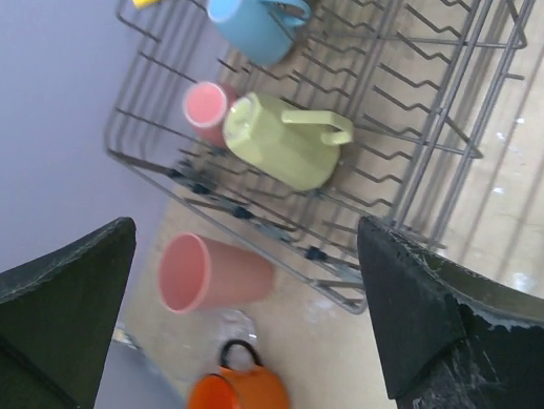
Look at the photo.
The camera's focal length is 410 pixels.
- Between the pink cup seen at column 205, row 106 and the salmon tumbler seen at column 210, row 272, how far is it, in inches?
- 7.7 in
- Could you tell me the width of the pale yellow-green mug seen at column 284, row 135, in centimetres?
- 7.7 cm
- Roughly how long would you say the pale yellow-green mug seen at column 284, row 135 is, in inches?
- 5.1 in
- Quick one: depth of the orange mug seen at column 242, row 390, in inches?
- 16.5 in
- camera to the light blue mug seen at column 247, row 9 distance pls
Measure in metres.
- 0.498 m
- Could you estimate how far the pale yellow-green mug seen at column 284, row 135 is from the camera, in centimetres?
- 41.1 cm
